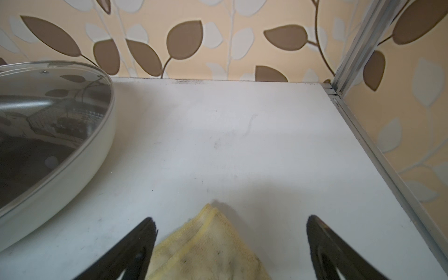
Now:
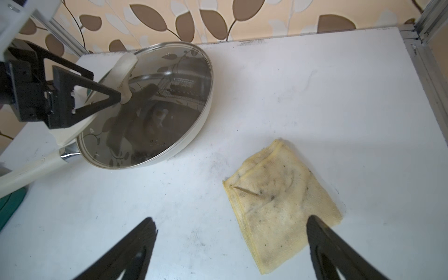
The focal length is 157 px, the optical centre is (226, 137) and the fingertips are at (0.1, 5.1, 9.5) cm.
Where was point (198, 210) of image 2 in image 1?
out of view
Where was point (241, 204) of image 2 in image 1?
out of view
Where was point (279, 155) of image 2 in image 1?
[211, 233]
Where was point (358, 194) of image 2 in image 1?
out of view
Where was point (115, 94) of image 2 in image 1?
out of view
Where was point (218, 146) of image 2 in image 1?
[113, 222]
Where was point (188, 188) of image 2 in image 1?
out of view
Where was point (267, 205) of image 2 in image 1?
out of view
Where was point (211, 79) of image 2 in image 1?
[109, 107]
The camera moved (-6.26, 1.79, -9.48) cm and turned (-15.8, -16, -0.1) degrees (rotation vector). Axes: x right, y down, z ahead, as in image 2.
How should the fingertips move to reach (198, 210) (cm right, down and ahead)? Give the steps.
In image 1: out of view, so can't triangulate
Depth ~ 29.3 cm
Right of the camera ~ -5.3 cm
Down from the camera ~ 12.7 cm
From the fingertips = (right, down, depth) - fingertips = (-5.3, 12.7, 29.3) - (0.1, 5.1, 9.5) = (-5.4, 7.6, 19.8) cm
Would closing now pinch that exact spot? no
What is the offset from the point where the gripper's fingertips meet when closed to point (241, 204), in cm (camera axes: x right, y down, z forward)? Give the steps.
In image 1: out of view, so can't triangulate
Depth ~ 27.1 cm
Right of the camera ~ 2.6 cm
Down from the camera ~ 10.7 cm
From the fingertips = (right, down, depth) - fingertips = (2.6, 10.7, 27.1) - (0.1, 5.1, 9.5) = (2.5, 5.6, 17.6) cm
Would closing now pinch that exact spot? no
